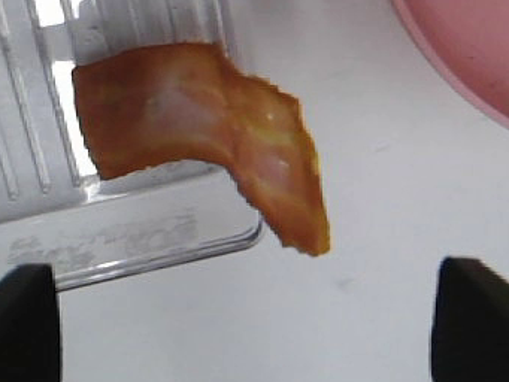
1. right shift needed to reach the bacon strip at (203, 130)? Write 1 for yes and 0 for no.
0
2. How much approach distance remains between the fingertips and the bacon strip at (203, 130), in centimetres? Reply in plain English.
The approach depth from the fingertips to the bacon strip at (203, 130) is about 12.8 centimetres.
